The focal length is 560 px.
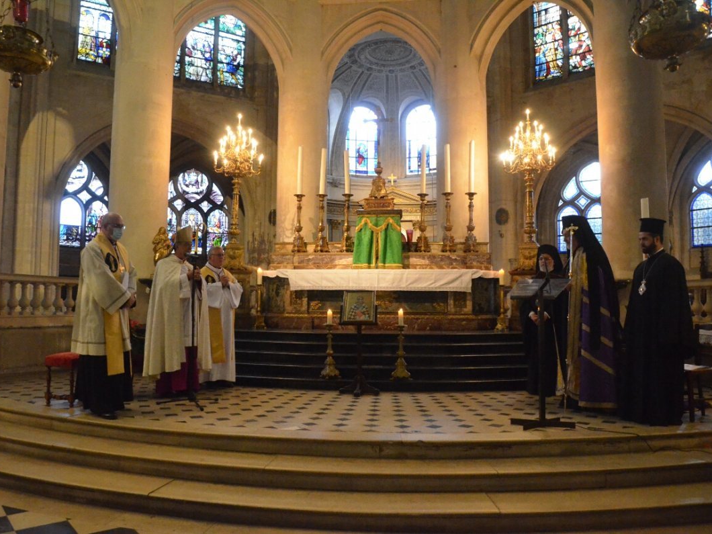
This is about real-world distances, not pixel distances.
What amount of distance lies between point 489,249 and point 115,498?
14161mm

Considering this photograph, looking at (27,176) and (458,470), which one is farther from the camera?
(27,176)

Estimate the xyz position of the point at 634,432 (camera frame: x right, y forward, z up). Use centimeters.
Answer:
(233, 474, -139)

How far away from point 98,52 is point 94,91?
52.0 inches

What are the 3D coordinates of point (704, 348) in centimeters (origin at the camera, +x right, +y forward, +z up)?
(487, 793, -115)

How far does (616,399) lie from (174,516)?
410cm

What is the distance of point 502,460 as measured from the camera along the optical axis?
4379 mm

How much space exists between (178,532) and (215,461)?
703 mm

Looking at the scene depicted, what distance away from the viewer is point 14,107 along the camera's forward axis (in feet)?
48.0

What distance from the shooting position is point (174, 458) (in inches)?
172

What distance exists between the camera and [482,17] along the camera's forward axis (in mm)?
13107

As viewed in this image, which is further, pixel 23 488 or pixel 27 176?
pixel 27 176

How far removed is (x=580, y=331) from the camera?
564cm

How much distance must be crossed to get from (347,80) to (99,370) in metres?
18.6

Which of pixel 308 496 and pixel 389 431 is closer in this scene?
pixel 308 496

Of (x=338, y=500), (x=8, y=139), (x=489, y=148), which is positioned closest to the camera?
(x=338, y=500)

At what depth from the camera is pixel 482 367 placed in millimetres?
7794

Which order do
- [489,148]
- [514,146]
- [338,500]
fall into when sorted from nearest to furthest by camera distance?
[338,500] → [514,146] → [489,148]

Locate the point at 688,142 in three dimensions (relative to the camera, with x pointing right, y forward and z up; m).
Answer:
(10.20, 17.35, 3.81)

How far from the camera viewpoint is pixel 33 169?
14955mm

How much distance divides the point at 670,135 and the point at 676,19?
13.9 m

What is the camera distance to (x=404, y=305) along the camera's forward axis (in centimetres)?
955

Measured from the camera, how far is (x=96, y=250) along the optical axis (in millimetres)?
5544
